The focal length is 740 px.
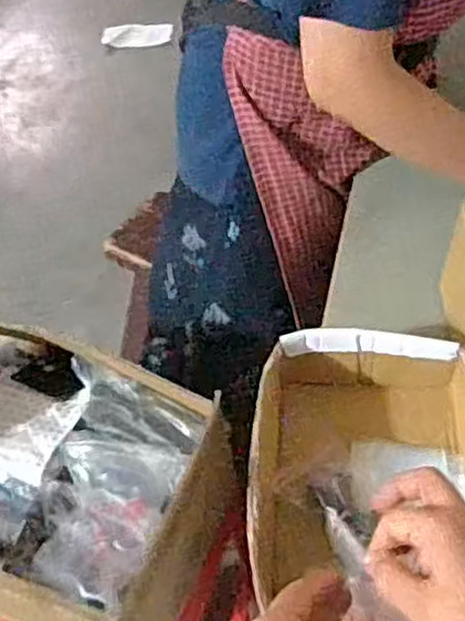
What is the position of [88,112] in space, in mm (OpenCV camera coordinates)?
(-483, -665, 2428)

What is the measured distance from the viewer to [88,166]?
2301 mm

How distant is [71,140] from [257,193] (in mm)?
1649

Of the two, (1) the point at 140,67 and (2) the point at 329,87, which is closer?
(2) the point at 329,87

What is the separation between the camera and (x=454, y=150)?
0.756 meters

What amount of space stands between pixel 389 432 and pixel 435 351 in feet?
0.283

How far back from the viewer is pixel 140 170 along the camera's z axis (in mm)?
2330

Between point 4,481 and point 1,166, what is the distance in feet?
5.847

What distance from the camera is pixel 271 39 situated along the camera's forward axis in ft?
2.473

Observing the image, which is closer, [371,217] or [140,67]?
[371,217]

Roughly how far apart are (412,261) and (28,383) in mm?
477

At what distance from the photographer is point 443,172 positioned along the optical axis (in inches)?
30.08

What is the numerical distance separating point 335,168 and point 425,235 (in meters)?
0.132

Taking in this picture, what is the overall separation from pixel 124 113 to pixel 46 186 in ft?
1.249

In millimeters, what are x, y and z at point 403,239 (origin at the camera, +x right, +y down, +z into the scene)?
(185, -77, 789)

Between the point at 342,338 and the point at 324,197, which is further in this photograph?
the point at 324,197

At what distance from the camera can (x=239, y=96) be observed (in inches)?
30.93

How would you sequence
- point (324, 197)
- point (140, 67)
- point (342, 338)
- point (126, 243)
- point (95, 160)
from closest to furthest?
point (342, 338) → point (324, 197) → point (126, 243) → point (95, 160) → point (140, 67)

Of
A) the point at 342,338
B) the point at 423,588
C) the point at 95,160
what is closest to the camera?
the point at 423,588

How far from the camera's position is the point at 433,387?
663 mm

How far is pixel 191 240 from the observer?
96.0 centimetres

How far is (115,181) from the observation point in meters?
2.298

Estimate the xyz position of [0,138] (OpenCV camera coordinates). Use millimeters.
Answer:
(-763, -565, 2393)
